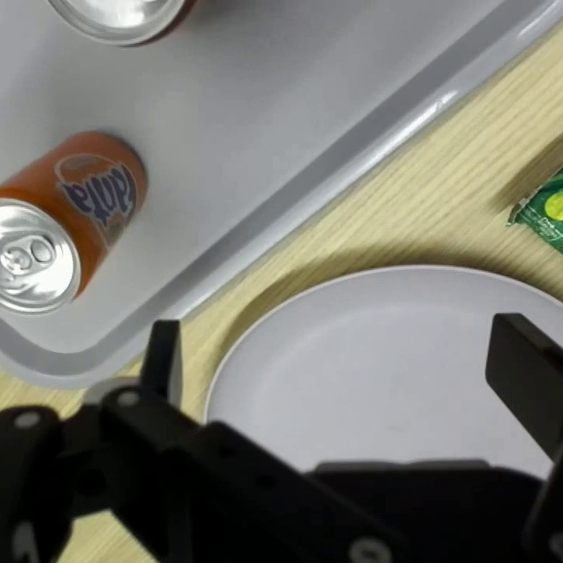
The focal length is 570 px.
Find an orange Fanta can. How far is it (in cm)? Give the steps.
Position in the image: (66, 206)
Edges: (21, 170), (92, 277)
Size in pixels = sqrt((92 - 21)**2 + (277 - 170)**2) = 128 px
Actual size ~ 5.5 cm
Depth = focal length * actual size / size in pixels = 570 * 5.5 / 128 = 24.5 cm
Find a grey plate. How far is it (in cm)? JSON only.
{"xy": [395, 375], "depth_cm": 36.2}
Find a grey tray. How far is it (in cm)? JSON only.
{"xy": [254, 110], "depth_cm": 29.7}
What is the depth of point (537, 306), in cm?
32.0
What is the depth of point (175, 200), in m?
0.327
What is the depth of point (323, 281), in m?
0.342
